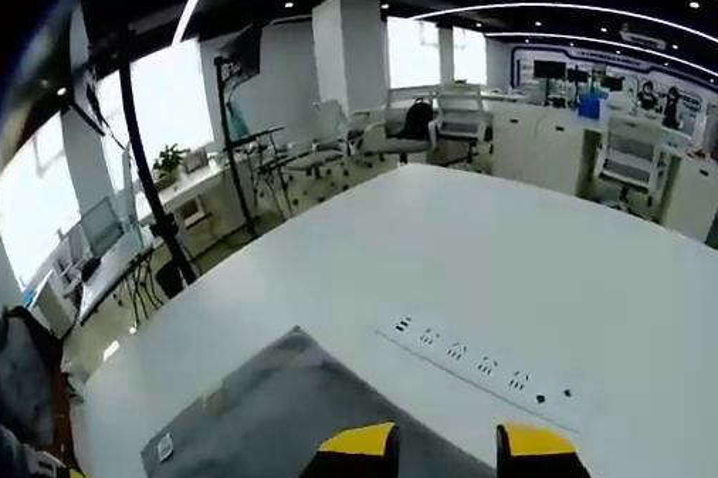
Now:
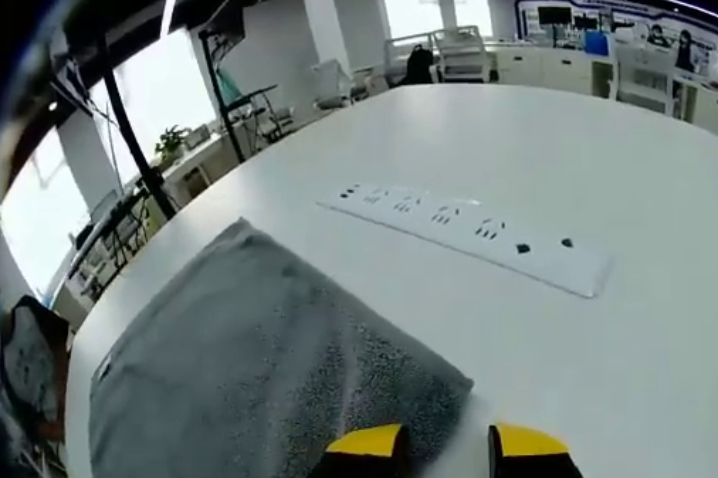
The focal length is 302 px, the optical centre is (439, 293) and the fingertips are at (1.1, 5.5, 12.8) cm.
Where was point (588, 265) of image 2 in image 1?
[579, 408]
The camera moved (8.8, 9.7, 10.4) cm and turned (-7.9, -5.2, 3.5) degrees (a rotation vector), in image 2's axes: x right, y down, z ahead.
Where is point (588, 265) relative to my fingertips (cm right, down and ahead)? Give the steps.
In image 1: (579, 408)
Lens distortion: too large to triangulate
Depth ≈ 18.5 cm
Right of the camera ≈ 10.0 cm
Down from the camera ≈ -1.9 cm
From the fingertips = (right, down, depth) - fingertips = (10.0, -1.9, 18.5) - (1.1, 5.5, 12.8) = (8.9, -7.4, 5.7) cm
Is that point where the fingertips would close? no
